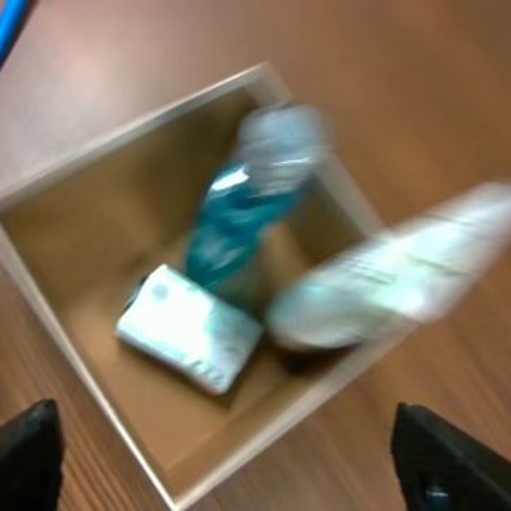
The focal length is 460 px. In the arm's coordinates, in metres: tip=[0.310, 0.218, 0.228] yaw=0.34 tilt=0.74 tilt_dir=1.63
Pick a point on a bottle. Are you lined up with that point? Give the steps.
Bottle: at (283, 146)
Spot straight below the gripper: (155, 396)
Gap right in the image ≈ 0.034 m
Gap up in the image ≈ 0.102 m
Image right, in the arm's axes = (cos(yaw), sin(yaw)) = (cos(0.34), sin(0.34)) = (0.943, 0.333)
Image up, in the arm's axes = (-sin(yaw), cos(yaw)) = (-0.333, 0.943)
Move = gap right × image right + gap up × image up = 0.034 × (0.943, 0.333) + 0.102 × (-0.333, 0.943) = (-0.002, 0.108) m
Goal = tip + move = (0.310, 0.218) + (-0.002, 0.108) = (0.308, 0.326) m
Distance to move = √((-0.002)² + 0.108²) = 0.108 m
Lined up (within 0.02 m)? 0.108 ≥ 0.02, so no
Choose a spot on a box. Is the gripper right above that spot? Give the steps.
Box: at (84, 224)
Spot straight below the gripper: (155, 396)
Gap right in the image ≈ -0.059 m
Gap up in the image ≈ 0.118 m
Image right, in the arm's axes = (cos(yaw), sin(yaw)) = (cos(0.34), sin(0.34)) = (0.943, 0.333)
Image up, in the arm's axes = (-sin(yaw), cos(yaw)) = (-0.333, 0.943)
Move = gap right × image right + gap up × image up = -0.059 × (0.943, 0.333) + 0.118 × (-0.333, 0.943) = (-0.095, 0.092) m
Goal = tip + move = (0.310, 0.218) + (-0.095, 0.092) = (0.215, 0.310) m
Distance to move = √((-0.095)² + 0.092²) = 0.132 m
Lined up (within 0.02 m)? 0.132 ≥ 0.02, so no
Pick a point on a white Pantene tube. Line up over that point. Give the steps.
White Pantene tube: at (393, 281)
Spot straight below the gripper: (155, 396)
Gap right in the image ≈ 0.077 m
Gap up in the image ≈ 0.047 m
Image right, in the arm's axes = (cos(yaw), sin(yaw)) = (cos(0.34), sin(0.34)) = (0.943, 0.333)
Image up, in the arm's axes = (-sin(yaw), cos(yaw)) = (-0.333, 0.943)
Move = gap right × image right + gap up × image up = 0.077 × (0.943, 0.333) + 0.047 × (-0.333, 0.943) = (0.057, 0.070) m
Goal = tip + move = (0.310, 0.218) + (0.057, 0.070) = (0.367, 0.288) m
Distance to move = √(0.057² + 0.070²) = 0.090 m
Lined up before the move (within 0.02 m)? 0.090 ≥ 0.02, so no
